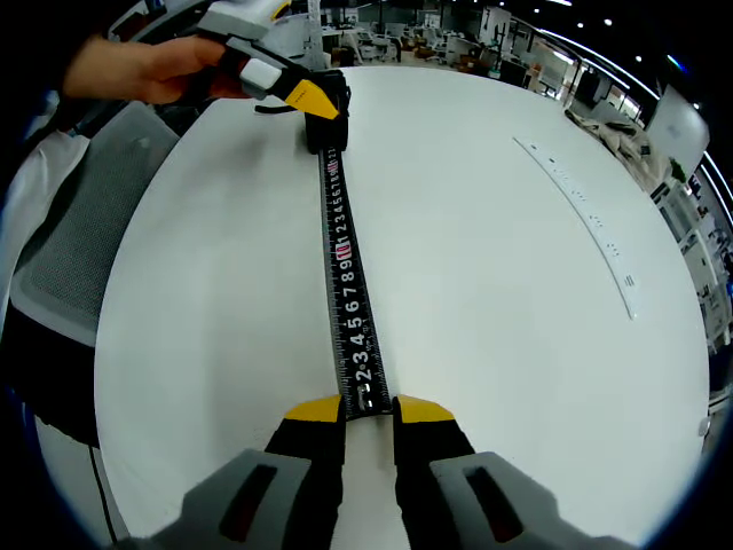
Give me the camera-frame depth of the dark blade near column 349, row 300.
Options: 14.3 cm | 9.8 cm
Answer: 14.3 cm
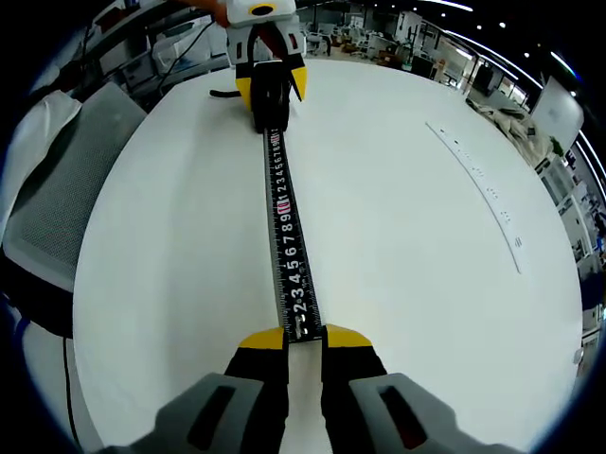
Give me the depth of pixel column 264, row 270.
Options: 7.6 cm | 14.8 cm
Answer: 14.8 cm
